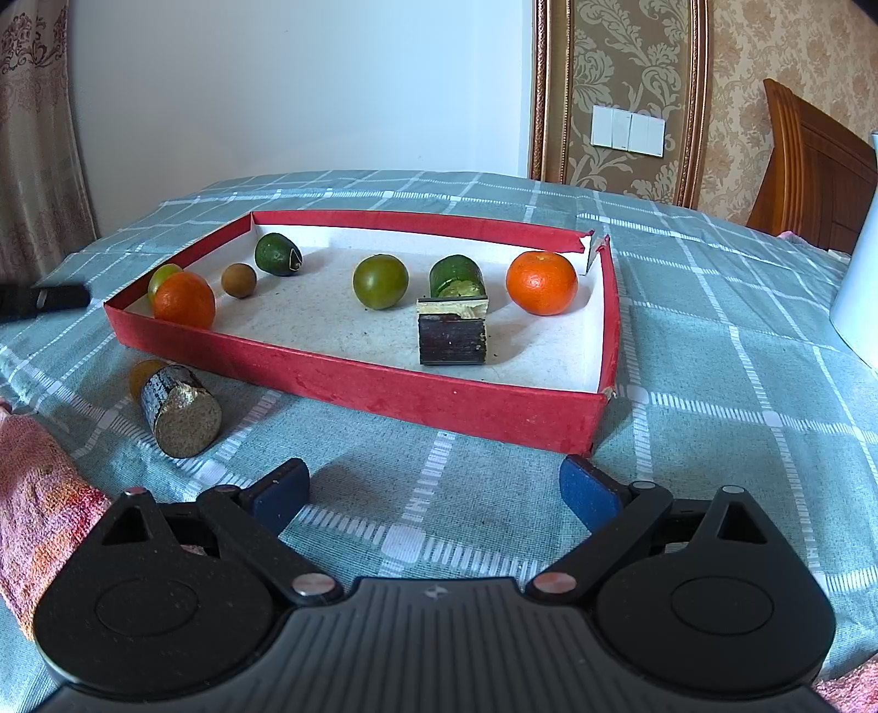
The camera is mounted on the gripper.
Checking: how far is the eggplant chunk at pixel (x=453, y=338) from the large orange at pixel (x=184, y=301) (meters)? Close to 0.164 m.
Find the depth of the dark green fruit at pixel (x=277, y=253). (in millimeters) Somewhere near 284 mm.
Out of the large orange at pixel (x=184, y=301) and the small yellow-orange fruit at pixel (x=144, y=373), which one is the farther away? Looks like the large orange.
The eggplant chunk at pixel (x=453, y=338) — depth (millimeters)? About 193 mm from the camera.
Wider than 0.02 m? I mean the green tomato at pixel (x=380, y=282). Yes
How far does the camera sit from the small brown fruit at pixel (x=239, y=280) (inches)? That's 10.3 in.
